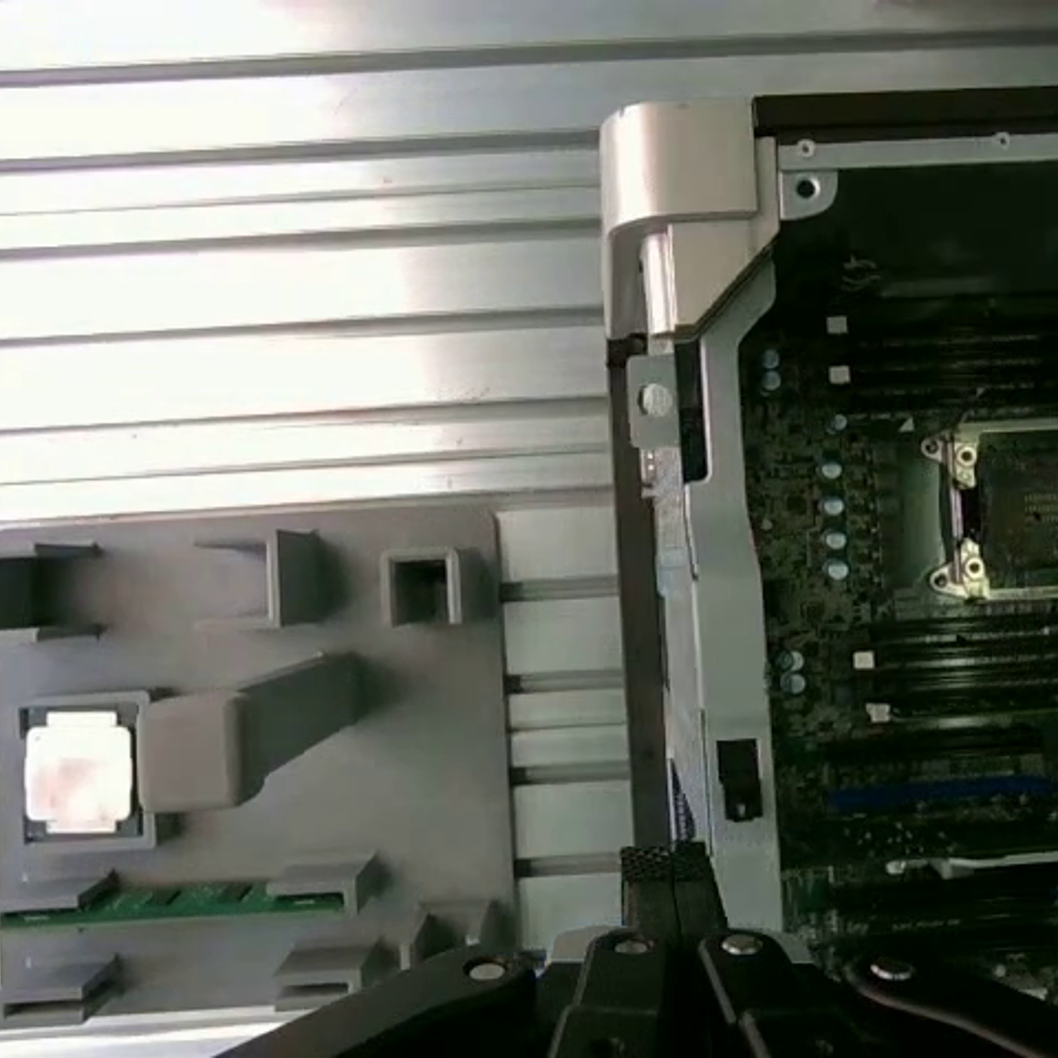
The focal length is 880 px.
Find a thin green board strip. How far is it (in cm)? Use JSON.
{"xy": [221, 898], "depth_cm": 35.3}
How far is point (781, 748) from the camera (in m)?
0.361
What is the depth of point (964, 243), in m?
0.299
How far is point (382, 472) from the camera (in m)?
0.381
